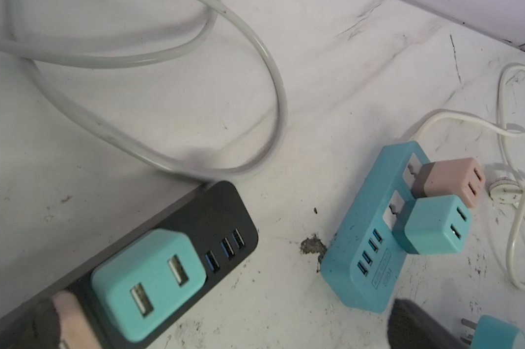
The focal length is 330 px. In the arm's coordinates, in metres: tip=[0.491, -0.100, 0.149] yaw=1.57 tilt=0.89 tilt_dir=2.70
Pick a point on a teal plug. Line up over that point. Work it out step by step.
Teal plug: pixel (146, 281)
Where the gripper would land: (164, 297)
Error right in the picture ≈ -0.008 m
Error up in the picture ≈ 0.006 m
Picture right, in the arm's axes = (cos(yaw), sin(yaw)) = (cos(1.57), sin(1.57)) = (0.001, 1.000)
Picture up, in the arm's axes = (-sin(yaw), cos(yaw)) = (-1.000, 0.001)
Move = error right × picture right + error up × picture up = -0.008 × (0.001, 1.000) + 0.006 × (-1.000, 0.001) = (-0.006, -0.008) m
Target = tip + move = (0.491, -0.100) + (-0.006, -0.008) = (0.485, -0.108) m
Distance to move = √((-0.006)² + (-0.008)²) = 0.010 m
Lined up before moving (within 0.02 m)? 0.010 < 0.02, so yes
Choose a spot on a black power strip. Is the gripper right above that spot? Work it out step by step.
Black power strip: pixel (208, 214)
Where the gripper would land: (164, 297)
Error right in the picture ≈ 0.041 m
Error up in the picture ≈ 0.037 m
Picture right, in the arm's axes = (cos(yaw), sin(yaw)) = (cos(1.57), sin(1.57)) = (0.001, 1.000)
Picture up, in the arm's axes = (-sin(yaw), cos(yaw)) = (-1.000, 0.001)
Move = error right × picture right + error up × picture up = 0.041 × (0.001, 1.000) + 0.037 × (-1.000, 0.001) = (-0.037, 0.041) m
Target = tip + move = (0.491, -0.100) + (-0.037, 0.041) = (0.454, -0.059) m
Distance to move = √((-0.037)² + 0.041²) = 0.055 m
Lined up (within 0.02 m)? 0.055 ≥ 0.02, so no
